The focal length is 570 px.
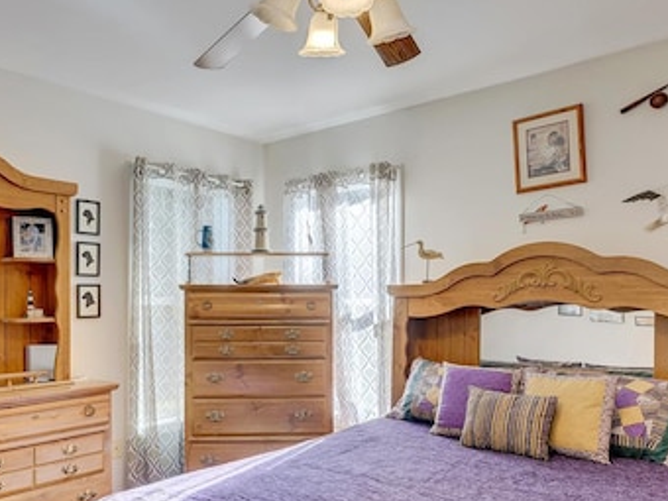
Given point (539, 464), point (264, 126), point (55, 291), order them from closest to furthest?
point (539, 464) < point (55, 291) < point (264, 126)

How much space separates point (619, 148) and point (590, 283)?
2.36 ft

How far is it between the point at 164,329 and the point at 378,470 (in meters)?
2.05

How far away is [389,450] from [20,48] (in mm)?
2644

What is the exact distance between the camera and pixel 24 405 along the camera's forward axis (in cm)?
256

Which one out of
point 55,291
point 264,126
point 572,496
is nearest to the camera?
point 572,496

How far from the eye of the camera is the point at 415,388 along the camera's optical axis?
3060mm

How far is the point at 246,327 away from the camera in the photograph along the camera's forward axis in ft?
11.1

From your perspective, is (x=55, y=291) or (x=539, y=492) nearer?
(x=539, y=492)

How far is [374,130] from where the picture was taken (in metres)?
3.99

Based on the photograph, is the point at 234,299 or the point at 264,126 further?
the point at 264,126

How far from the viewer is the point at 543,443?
2.37 metres

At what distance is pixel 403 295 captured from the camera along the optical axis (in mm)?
3432

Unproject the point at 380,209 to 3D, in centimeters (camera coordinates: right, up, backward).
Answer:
(28, 25, -380)

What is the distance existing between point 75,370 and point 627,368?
301 centimetres

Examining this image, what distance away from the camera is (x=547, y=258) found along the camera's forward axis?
3047mm

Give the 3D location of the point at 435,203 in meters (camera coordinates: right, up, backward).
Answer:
(0.61, 0.27, -3.67)

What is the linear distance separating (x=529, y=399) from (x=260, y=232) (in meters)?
1.91

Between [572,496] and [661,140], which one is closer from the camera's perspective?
[572,496]

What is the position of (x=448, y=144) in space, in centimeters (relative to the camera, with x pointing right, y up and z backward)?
(68, 63, -366)

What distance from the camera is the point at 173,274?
149 inches

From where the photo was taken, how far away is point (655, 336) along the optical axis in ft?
9.29

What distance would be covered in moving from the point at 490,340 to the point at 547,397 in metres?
0.73
